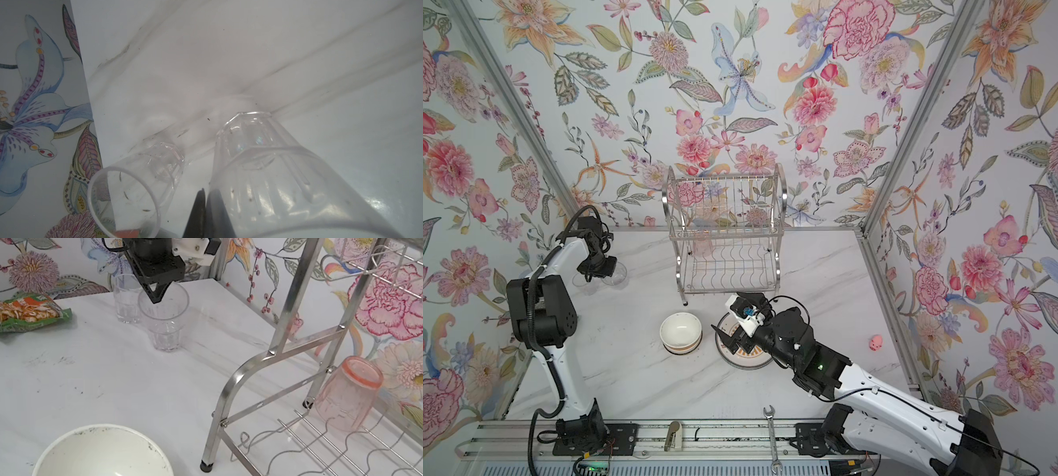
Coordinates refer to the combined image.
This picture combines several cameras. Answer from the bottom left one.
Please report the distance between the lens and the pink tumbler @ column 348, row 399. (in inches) 17.6 in.
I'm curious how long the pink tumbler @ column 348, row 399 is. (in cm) 10.2 cm.
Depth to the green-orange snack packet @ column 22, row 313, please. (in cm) 54.7 cm.
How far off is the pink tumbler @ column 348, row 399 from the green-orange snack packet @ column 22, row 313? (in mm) 520 mm.
